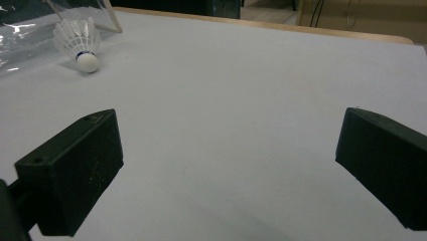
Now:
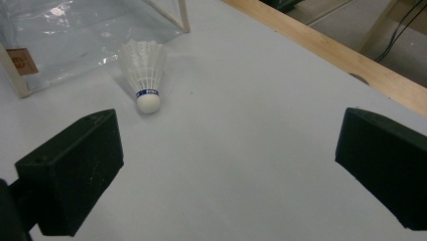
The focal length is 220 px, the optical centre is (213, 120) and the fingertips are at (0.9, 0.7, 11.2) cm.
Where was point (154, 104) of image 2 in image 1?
[92, 62]
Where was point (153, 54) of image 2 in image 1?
[86, 28]
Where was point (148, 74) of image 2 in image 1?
[83, 42]
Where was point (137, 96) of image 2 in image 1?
[76, 59]
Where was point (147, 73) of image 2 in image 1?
[82, 41]
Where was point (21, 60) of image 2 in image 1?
out of view
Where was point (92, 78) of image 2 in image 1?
[36, 67]
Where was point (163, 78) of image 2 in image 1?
[101, 55]
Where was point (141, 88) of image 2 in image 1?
[78, 52]
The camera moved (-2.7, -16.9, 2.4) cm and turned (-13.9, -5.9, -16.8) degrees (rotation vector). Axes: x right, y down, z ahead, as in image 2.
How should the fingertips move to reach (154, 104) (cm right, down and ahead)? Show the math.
Match in image 1: (92, 62)
Lens distortion: small
Without the rotation = (92, 62) rotated by (13.9, 5.9, 16.8) degrees = (139, -28)
Parallax in y = -28 - 104 = -132 px
Pixels from centre = -28 - 120 = -148 px
Depth = (focal length * move down - pixels from centre * move ahead) / parallax = (220 * (-16.9) - (-148) * 2.4) / (-132) = (-3718 - (-355.2)) / (-132) = -3362.8 / (-132) = 25.5 cm
Right of the camera = (x - centre x) * depth / focal length = (154 - 213) * 25.5 / 220 = -6.8 cm
Down from the camera = (y - centre y) * depth / focal length = (104 - 120) * 25.5 / 220 = -1.9 cm
Offset = (right, down, depth) - fingertips = (-6.8, -1.9, 25.5) - (0.9, 0.7, 11.2) = (-7.7, -2.6, 14.3) cm
If I closed now, would that point be between the fingertips? no
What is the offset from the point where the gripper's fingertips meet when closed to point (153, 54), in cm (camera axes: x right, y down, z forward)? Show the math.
Match in image 1: (86, 28)
Lens distortion: small
Without the rotation = (86, 28) rotated by (13.9, 5.9, 16.8) degrees = (140, -71)
Parallax in y = -71 - 54 = -125 px
Pixels from centre = -71 - 120 = -191 px
Depth = (focal length * move down - pixels from centre * move ahead) / parallax = (220 * (-16.9) - (-191) * 2.4) / (-125) = (-3718 - (-458.4)) / (-125) = -3259.6 / (-125) = 26.1 cm
Right of the camera = (x - centre x) * depth / focal length = (153 - 213) * 26.1 / 220 = -7.1 cm
Down from the camera = (y - centre y) * depth / focal length = (54 - 120) * 26.1 / 220 = -7.8 cm
Offset = (right, down, depth) - fingertips = (-7.1, -7.8, 26.1) - (0.9, 0.7, 11.2) = (-8.0, -8.5, 14.9) cm
If I closed now, would that point be between the fingertips? no
